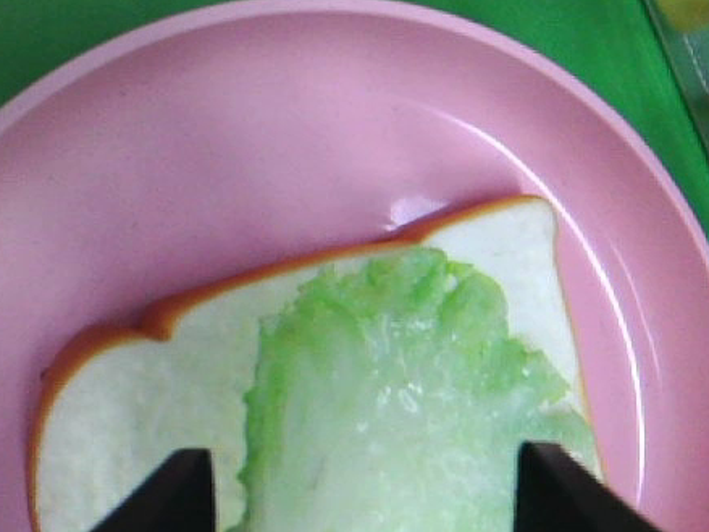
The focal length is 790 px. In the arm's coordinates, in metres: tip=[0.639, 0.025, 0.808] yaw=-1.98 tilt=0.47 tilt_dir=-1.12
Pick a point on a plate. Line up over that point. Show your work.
Plate: pixel (230, 138)
Going straight down, the gripper lands at: (281, 438)
Offset right in the image ≈ -0.009 m
Offset up in the image ≈ 0.065 m
Image right, in the arm's axes = (cos(yaw), sin(yaw)) = (cos(-1.98), sin(-1.98)) = (-0.398, -0.917)
Image up, in the arm's axes = (-sin(yaw), cos(yaw)) = (0.917, -0.398)
Move = offset right × image right + offset up × image up = -0.009 × (-0.398, -0.917) + 0.065 × (0.917, -0.398) = (0.063, -0.018) m
Target = tip + move = (0.639, 0.025) + (0.063, -0.018) = (0.702, 0.007) m
Distance to move = √(0.063² + (-0.018)²) = 0.066 m
Lined up before the move (within 0.02 m)? 0.066 ≥ 0.02, so no
